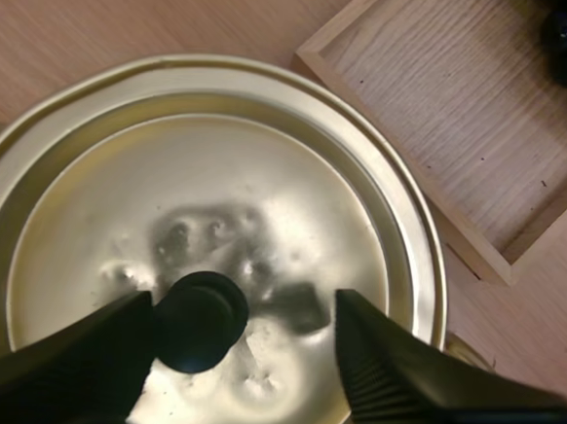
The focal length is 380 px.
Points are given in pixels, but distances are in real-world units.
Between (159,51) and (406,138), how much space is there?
0.453ft

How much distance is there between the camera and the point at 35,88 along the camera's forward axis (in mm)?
190

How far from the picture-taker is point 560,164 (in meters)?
0.21

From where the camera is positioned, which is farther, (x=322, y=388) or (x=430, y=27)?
(x=430, y=27)

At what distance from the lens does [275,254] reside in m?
0.14

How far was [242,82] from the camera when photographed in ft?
0.41

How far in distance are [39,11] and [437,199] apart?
22.2cm

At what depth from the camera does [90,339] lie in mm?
89

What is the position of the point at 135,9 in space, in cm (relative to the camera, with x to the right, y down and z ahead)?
(-7.7, -10.6, 19.5)

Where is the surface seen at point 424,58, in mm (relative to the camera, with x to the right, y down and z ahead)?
(76, -83, 202)

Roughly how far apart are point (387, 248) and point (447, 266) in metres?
0.09

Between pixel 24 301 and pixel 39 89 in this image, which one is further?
pixel 39 89

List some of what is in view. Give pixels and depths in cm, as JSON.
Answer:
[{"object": "knob", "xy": [200, 320], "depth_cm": 11.3}]

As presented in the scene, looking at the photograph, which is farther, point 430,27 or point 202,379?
point 430,27

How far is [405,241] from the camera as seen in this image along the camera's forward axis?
136mm

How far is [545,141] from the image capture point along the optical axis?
21.0 cm

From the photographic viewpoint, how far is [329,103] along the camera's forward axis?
0.426 ft
